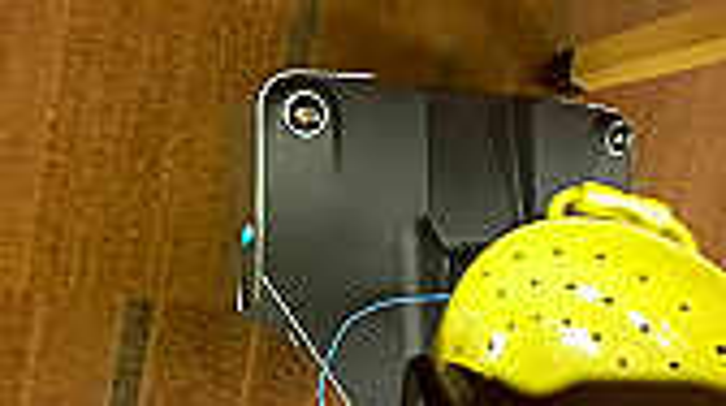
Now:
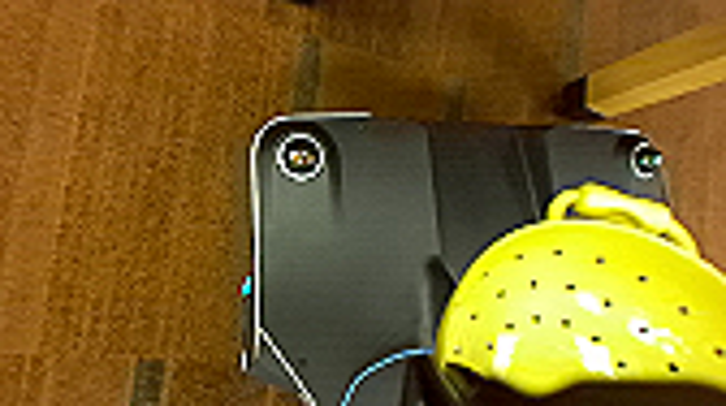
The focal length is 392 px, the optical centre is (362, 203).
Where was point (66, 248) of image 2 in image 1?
[54, 186]
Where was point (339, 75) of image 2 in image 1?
[335, 27]
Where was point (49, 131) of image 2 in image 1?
[30, 63]
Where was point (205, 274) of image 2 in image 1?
[195, 219]
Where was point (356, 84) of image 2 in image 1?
[352, 37]
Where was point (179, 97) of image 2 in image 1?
[170, 37]
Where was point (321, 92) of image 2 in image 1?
[317, 43]
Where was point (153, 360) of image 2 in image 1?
[143, 299]
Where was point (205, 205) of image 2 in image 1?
[196, 151]
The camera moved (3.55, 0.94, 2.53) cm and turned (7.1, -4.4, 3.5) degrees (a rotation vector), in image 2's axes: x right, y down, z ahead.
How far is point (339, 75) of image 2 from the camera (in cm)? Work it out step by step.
In image 1: (335, 27)
Lens distortion: small
With the camera's turn undone = (335, 27) rotated by (-7.1, 4.4, -3.5) degrees = (357, 84)
Disparity in x = 357 - 339 = 18 px
Pixels from centre = 357 - 362 = -5 px
Depth = (focal length · move right - pixels from centre · move ahead) / disparity = (392 · 3.55 - (-5) · 2.53) / 18 = (1391.6 - (-12.65)) / 18 = 1404.25 / 18 = 78.0 cm
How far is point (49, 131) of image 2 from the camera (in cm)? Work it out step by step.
In image 1: (30, 63)
Lens distortion: small
With the camera's turn undone = (30, 63) rotated by (-7.1, 4.4, -3.5) degrees = (82, 140)
Disparity in x = 82 - 49 = 33 px
Pixels from centre = 82 - 362 = -280 px
Depth = (focal length · move right - pixels from centre · move ahead) / disparity = (392 · 3.55 - (-280) · 2.53) / 33 = (1391.6 - (-708.4)) / 33 = 2100 / 33 = 63.6 cm
